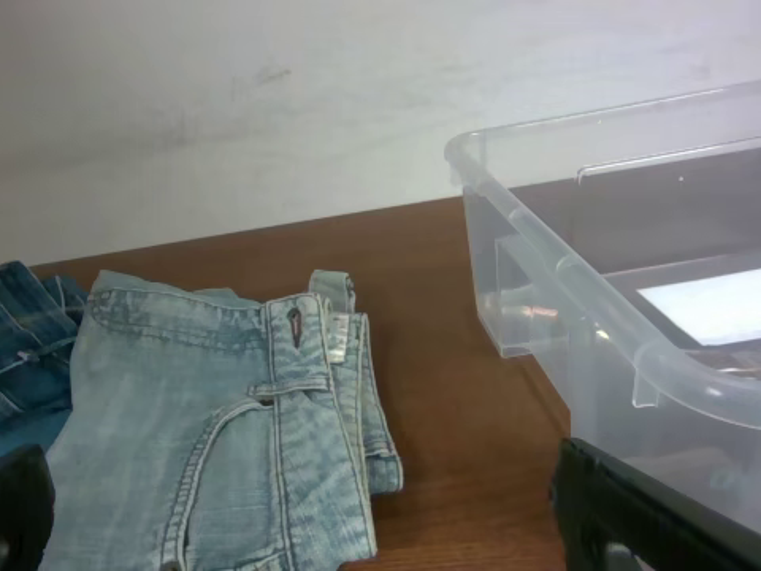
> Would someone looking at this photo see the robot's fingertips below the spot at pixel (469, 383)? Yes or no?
yes
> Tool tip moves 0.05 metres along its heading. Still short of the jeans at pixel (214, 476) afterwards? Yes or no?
yes
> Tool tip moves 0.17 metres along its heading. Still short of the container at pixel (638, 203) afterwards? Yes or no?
yes
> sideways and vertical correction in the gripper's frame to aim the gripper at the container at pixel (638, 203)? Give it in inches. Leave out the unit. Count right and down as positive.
(+9.9, +1.6)
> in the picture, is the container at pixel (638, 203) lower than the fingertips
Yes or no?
no
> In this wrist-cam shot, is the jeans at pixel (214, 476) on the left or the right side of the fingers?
left
